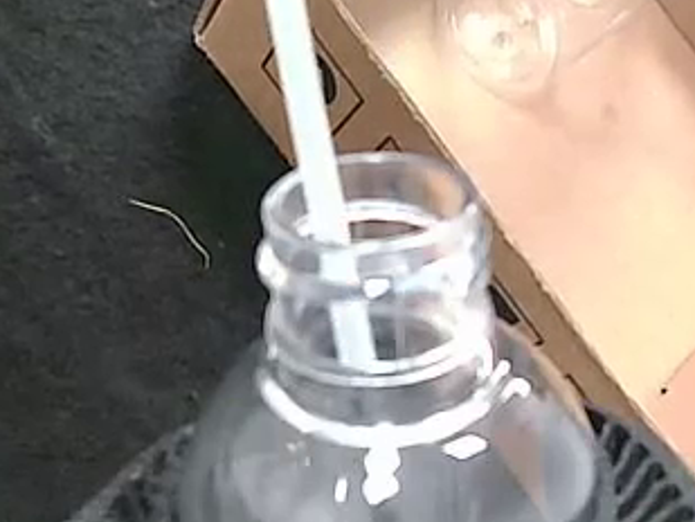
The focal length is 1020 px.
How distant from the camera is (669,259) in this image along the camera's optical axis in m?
0.30

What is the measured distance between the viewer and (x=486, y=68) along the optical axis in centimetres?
29.6

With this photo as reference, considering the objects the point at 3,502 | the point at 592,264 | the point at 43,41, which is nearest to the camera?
the point at 3,502

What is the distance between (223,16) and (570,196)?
0.11 m

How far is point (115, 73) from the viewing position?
0.798 ft

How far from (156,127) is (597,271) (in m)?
0.13

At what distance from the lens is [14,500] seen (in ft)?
0.66

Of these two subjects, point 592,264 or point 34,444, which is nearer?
point 34,444

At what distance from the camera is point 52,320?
217 millimetres

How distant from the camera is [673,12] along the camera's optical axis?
33.6cm

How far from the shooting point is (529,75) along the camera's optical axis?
0.991 ft

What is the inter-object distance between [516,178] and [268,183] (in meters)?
0.08

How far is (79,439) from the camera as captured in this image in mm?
210

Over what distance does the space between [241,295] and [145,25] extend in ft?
0.23

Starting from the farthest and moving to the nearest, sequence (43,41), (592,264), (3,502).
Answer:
(592,264), (43,41), (3,502)

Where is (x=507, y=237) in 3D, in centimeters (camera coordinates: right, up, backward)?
(3.3, 0.5, -21.0)

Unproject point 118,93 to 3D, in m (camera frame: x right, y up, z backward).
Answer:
(-0.053, 0.038, -0.242)

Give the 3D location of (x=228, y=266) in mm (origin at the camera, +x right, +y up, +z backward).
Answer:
(-27, -1, -238)

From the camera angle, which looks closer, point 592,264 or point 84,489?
point 84,489

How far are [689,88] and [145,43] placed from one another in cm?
18.1

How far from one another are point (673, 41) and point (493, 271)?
16.1 centimetres

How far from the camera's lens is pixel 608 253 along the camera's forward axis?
0.963 feet
